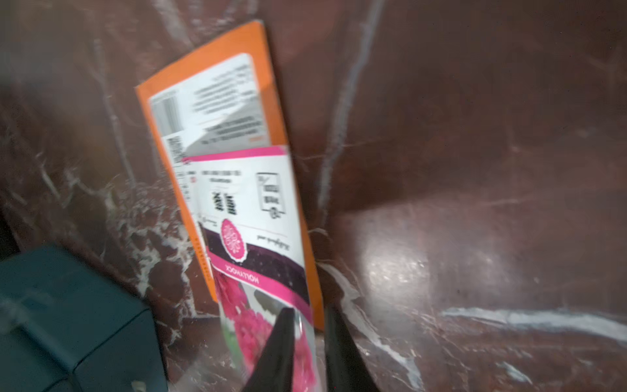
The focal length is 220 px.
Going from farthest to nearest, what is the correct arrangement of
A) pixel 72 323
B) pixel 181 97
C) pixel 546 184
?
pixel 72 323 > pixel 181 97 > pixel 546 184

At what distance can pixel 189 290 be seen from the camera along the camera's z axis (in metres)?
0.221

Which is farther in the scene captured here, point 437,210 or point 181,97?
point 181,97

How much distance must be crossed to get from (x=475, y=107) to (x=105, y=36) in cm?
22.6

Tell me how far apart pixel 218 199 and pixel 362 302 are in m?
0.106

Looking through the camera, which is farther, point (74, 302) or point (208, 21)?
point (74, 302)

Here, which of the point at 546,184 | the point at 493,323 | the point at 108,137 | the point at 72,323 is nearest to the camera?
the point at 546,184

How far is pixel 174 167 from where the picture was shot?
0.163 meters

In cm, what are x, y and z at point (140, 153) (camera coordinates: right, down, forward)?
(-13.6, -3.0, 17.8)

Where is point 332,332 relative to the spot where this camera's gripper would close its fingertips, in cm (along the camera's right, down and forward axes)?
(0.8, -0.2, -1.3)

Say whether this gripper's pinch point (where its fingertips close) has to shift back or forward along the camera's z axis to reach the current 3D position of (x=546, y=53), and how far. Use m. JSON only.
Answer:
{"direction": "back", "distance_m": 0.021}

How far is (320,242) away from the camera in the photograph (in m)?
0.137

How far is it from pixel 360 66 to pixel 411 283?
0.107 m

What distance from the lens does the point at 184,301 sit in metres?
0.232

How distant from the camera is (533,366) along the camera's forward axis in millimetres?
110

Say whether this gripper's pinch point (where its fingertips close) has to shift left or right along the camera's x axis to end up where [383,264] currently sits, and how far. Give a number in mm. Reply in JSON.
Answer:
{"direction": "right", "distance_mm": 42}

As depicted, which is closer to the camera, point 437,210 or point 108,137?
point 437,210

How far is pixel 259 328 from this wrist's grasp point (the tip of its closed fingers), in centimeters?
4.7

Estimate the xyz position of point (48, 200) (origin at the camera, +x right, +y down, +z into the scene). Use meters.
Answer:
(-0.343, 0.009, 0.290)

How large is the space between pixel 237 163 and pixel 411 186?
8.8 cm

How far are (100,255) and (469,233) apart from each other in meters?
0.390

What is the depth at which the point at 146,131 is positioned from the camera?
0.549ft

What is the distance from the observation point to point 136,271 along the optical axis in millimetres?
254

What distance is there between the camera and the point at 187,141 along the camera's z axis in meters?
0.144

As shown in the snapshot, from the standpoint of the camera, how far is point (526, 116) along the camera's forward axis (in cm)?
8.1

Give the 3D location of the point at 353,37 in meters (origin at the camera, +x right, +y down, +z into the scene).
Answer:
(0.019, -0.062, 0.094)

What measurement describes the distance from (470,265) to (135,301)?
0.335 meters
